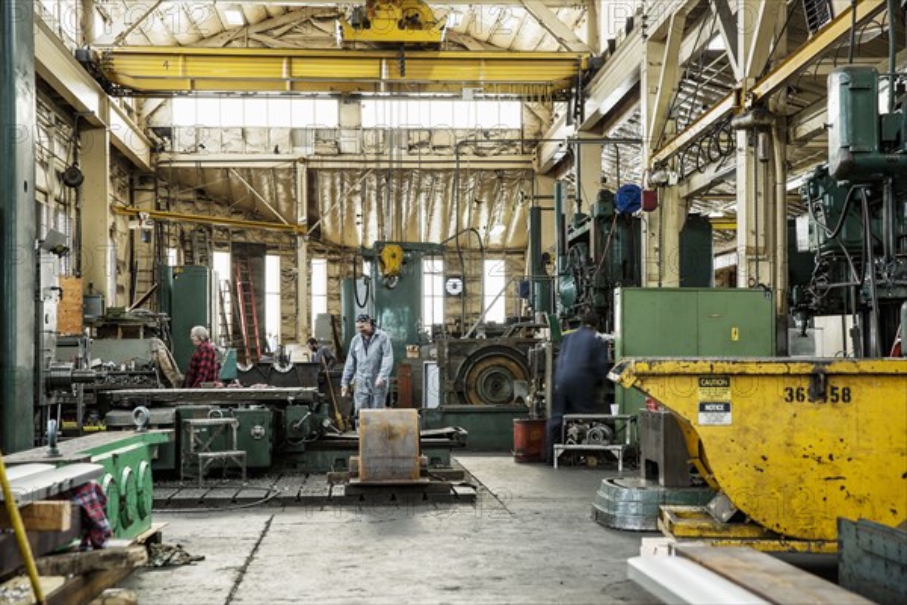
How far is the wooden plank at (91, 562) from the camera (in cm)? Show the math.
Endpoints: (36, 566), (147, 556)
Actual size ≈ 38.7 cm
Apparent size = √((147 - 36)² + (566 - 556)²) = 111 px
Focal length ≈ 960 px
Depth = focal length · actual size / apparent size = 960 · 38.7 / 111 = 334.7 cm
